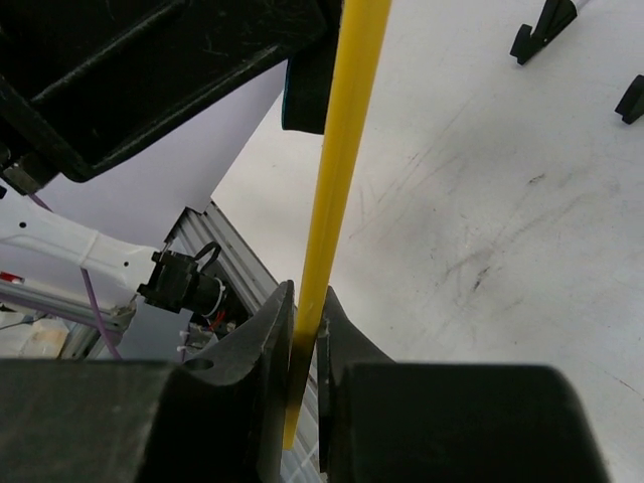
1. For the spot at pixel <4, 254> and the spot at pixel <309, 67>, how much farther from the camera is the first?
That's about 0.62 m.
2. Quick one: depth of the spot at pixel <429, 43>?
The camera is 0.57 m from the spot at pixel <429, 43>.
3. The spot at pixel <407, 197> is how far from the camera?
Looks like 0.48 m.
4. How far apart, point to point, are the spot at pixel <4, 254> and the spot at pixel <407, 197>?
Around 0.75 m.
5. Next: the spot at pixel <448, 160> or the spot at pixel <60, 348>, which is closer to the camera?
Looks like the spot at pixel <448, 160>.
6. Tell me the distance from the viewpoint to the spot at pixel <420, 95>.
Roughly 0.54 m from the viewpoint.
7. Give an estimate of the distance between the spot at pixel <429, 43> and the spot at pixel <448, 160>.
It's about 0.22 m.
